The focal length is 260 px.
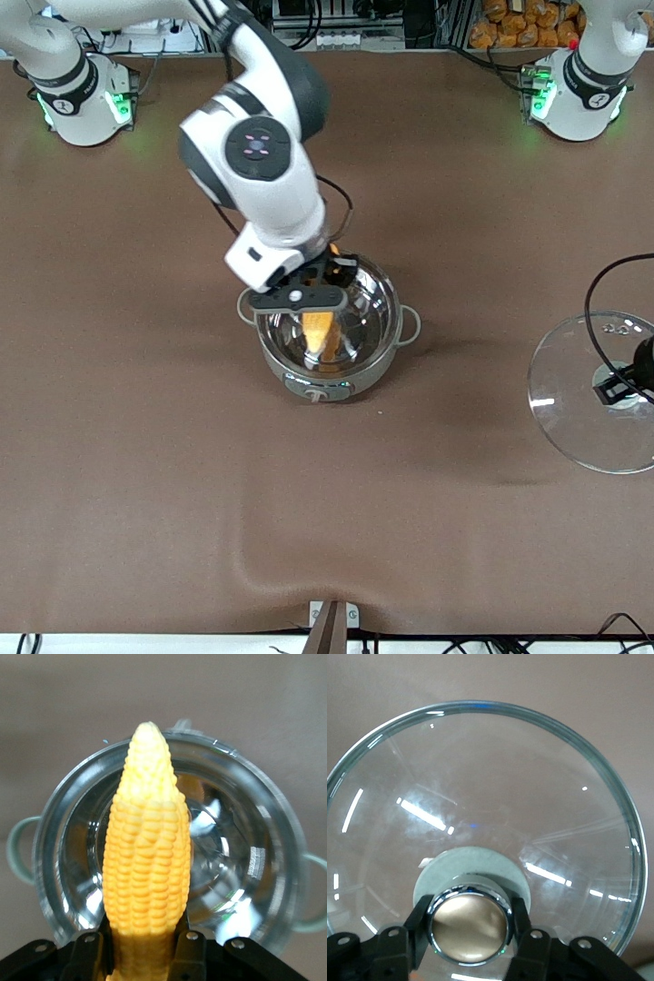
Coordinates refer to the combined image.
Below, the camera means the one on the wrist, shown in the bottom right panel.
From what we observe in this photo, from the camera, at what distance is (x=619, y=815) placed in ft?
0.60

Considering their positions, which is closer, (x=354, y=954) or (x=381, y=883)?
(x=354, y=954)

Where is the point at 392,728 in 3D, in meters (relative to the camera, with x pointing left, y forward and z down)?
(0.065, 0.174, -0.059)

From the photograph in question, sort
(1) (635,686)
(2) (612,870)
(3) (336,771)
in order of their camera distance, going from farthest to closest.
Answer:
(1) (635,686) > (2) (612,870) > (3) (336,771)

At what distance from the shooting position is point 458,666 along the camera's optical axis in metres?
0.33

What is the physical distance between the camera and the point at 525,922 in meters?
0.13

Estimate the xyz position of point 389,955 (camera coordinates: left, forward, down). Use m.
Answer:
(0.036, 0.093, 0.050)

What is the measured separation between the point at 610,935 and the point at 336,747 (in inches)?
15.50

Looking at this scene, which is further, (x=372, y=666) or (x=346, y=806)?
(x=372, y=666)

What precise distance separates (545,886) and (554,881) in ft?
0.03

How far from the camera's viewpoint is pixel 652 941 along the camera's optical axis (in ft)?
1.32

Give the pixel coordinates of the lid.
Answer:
(473,790)

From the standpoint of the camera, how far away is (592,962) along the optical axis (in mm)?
96

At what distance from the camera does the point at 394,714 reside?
0.35 metres

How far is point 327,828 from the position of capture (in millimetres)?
195

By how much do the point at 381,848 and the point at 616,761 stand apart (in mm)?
303

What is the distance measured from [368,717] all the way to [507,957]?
1.095 ft

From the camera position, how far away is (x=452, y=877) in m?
0.16
